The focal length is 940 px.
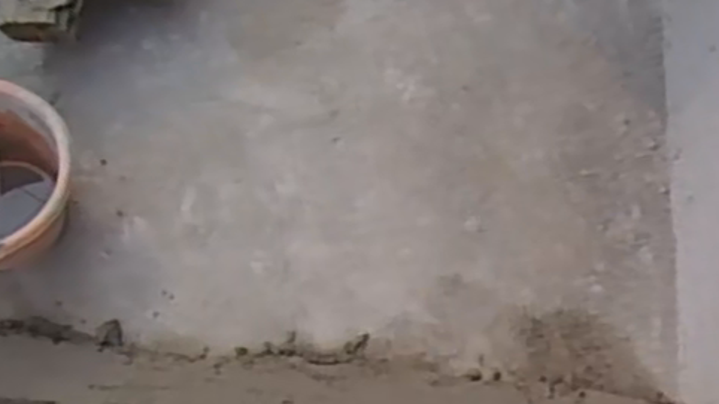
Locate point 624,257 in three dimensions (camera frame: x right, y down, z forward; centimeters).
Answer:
(36.9, 8.0, 133.2)

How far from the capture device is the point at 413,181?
4.537 feet

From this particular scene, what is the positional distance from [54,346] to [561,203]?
74.4 cm

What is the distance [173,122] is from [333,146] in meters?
0.244

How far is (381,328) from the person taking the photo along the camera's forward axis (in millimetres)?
1312

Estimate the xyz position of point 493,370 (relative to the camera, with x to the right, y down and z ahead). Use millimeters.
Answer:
(182, 231, 1273)

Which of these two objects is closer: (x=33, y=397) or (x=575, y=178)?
(x=33, y=397)

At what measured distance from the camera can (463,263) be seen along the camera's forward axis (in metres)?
1.336

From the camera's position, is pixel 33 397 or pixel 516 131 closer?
pixel 33 397

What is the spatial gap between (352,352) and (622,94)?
1.812 ft

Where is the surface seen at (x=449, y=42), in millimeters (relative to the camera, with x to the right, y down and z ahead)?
(136, -240, 1475)

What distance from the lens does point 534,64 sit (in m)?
1.455

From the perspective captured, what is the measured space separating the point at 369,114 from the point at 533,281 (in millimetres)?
348

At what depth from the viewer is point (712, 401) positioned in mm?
1173

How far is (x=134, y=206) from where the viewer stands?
4.493 ft

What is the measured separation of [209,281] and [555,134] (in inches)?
21.61

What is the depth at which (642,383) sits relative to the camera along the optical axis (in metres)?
1.264

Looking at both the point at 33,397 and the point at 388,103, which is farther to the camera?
the point at 388,103

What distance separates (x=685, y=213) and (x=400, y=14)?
20.60 inches

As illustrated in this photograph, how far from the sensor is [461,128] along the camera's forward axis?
1.416 meters

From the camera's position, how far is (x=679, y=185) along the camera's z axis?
1.342 m
